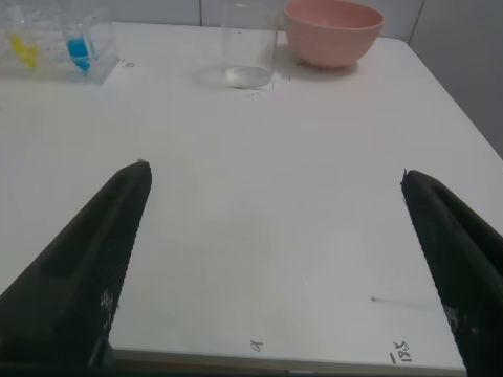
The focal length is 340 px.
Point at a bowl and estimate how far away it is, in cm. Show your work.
Location: (332, 37)
Edges: (286, 34), (377, 34)
Size in pixels = 377 - 286 = 91 px
Actual size ≈ 12.5 cm
Distance = focal length × actual size / size in pixels = 340 × 12.5 / 91 = 46.7 cm
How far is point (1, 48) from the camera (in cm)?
45.2
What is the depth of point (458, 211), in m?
0.095
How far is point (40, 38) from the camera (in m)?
0.439
